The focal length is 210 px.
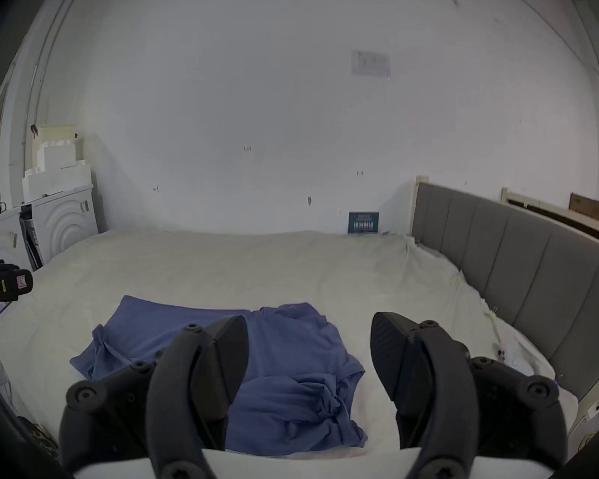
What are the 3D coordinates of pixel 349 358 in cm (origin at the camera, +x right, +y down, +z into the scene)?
(10.0, 25.0, 39.5)

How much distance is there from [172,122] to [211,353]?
139.7 centimetres

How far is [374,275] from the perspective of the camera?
27.80 inches

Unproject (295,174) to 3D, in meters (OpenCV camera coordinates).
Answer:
(-0.024, -0.350, 1.103)

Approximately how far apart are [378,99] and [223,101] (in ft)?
2.804

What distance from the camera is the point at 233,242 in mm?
1020

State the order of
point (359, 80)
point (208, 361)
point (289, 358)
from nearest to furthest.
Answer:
point (208, 361) < point (289, 358) < point (359, 80)

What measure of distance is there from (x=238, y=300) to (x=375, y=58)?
4.411 ft

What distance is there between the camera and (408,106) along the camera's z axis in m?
0.931

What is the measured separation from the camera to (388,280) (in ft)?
2.188

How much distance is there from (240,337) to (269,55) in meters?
1.302

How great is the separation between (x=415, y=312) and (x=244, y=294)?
1.623 ft

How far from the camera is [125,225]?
1.247m

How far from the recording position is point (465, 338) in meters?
0.380

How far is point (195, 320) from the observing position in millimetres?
500

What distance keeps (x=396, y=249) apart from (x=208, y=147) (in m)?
1.123

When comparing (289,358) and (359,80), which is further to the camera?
(359,80)

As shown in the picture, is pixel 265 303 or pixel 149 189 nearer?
pixel 265 303

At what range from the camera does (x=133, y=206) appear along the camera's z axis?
3.925 feet

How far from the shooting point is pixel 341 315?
53.5cm

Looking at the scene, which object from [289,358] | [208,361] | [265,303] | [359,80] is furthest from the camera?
[359,80]

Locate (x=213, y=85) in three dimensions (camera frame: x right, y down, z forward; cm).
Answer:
(-50.7, -85.5, 92.9)

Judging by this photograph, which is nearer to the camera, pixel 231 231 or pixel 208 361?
pixel 208 361
